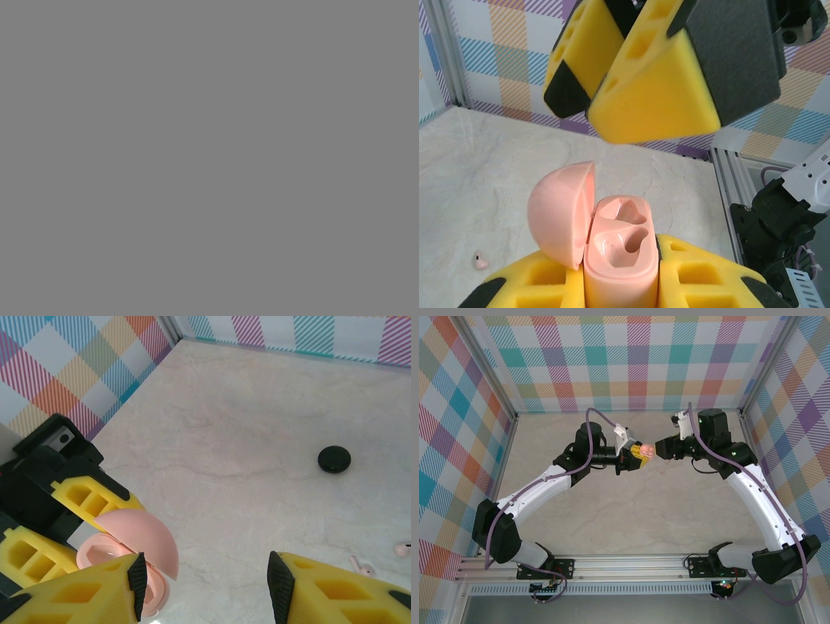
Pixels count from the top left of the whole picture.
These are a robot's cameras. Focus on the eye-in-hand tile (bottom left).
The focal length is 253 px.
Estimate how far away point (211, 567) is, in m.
0.419
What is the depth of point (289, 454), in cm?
46.6
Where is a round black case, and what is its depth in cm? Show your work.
Location: (335, 458)
Edge pixels: (334, 445), (334, 473)
Apparent size = 473 − 445 = 28 px
Physical size ≈ 4.8 cm
Distance = focal length × physical size / apparent size = 253 × 4.8 / 28 = 43.4 cm
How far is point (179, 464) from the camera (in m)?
0.555
